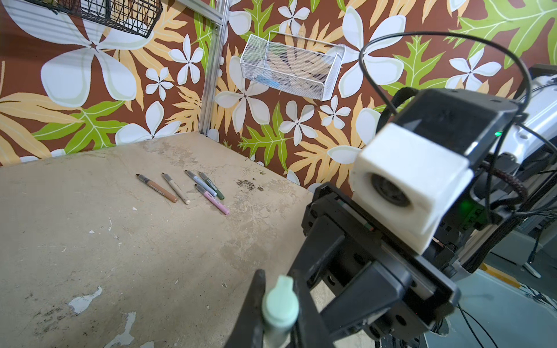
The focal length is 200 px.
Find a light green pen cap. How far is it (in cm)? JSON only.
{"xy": [281, 305], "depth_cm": 6.9}
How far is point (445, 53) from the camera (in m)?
0.50
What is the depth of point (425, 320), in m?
0.12
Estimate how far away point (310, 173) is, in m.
0.74
